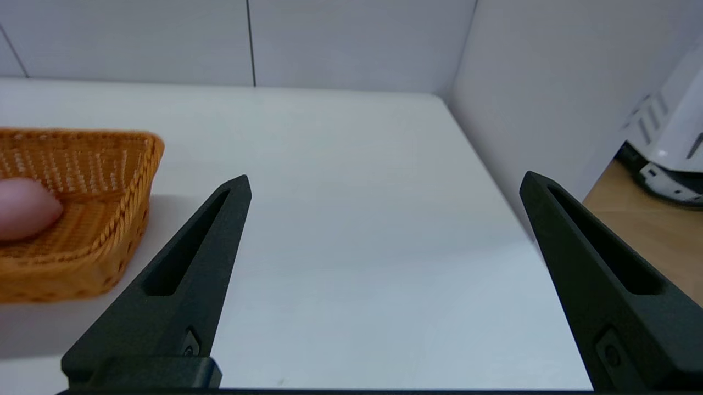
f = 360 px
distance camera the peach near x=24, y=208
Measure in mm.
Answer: around 348 millimeters
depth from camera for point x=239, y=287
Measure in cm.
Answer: around 35.6 centimeters
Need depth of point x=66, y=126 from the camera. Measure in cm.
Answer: around 54.5 centimeters
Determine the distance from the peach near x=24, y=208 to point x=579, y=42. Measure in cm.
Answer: around 62.2 centimeters
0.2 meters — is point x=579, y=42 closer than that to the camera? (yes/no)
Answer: no
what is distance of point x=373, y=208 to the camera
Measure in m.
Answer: around 0.469 meters
